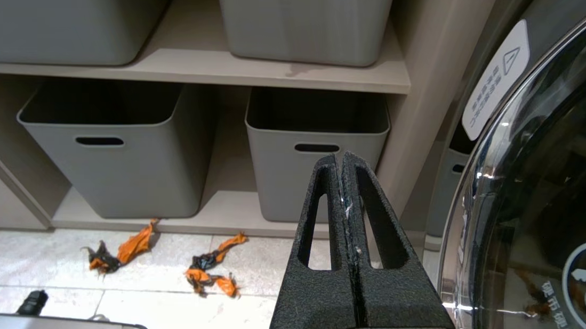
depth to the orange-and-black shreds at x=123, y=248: 0.793 m
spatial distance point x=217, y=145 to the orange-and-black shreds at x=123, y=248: 0.366 m
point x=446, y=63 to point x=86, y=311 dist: 0.812 m
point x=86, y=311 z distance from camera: 0.721 m
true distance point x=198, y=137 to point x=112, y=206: 0.245 m
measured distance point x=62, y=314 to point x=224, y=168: 0.475 m
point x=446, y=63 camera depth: 0.420 m
